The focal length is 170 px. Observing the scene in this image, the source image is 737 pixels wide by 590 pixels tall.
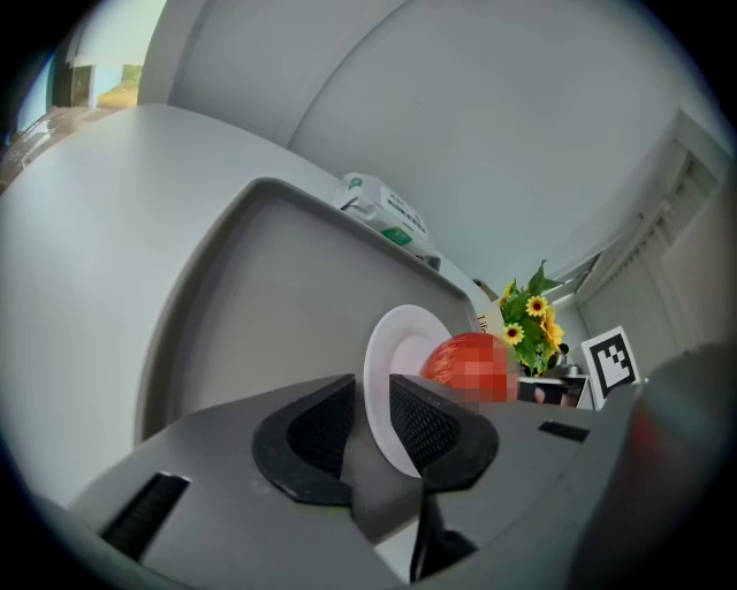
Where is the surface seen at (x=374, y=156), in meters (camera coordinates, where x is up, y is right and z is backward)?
(0.305, 0.011, -0.324)

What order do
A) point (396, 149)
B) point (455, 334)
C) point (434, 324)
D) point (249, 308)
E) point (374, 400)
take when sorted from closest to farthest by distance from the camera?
1. point (249, 308)
2. point (374, 400)
3. point (434, 324)
4. point (455, 334)
5. point (396, 149)

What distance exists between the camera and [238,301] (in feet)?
0.280

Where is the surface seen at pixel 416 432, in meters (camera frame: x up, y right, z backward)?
(-0.068, 0.023, -0.072)

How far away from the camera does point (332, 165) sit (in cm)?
33.0

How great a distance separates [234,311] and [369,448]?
12.7 centimetres

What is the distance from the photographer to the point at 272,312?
0.097 metres

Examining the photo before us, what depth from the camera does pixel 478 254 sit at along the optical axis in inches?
26.82

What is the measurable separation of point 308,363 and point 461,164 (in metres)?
0.524

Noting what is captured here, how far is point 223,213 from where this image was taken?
0.277 ft

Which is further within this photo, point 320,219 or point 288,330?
point 320,219

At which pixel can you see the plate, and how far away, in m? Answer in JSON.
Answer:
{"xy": [379, 375], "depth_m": 0.123}

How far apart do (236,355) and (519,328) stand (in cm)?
31.7

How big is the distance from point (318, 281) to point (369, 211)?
10.5cm

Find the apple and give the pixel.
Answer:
(468,362)

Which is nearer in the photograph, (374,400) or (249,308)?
(249,308)

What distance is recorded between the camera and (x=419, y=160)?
34.2 cm

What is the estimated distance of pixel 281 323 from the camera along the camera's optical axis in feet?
0.322

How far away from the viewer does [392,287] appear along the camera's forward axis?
0.190 meters
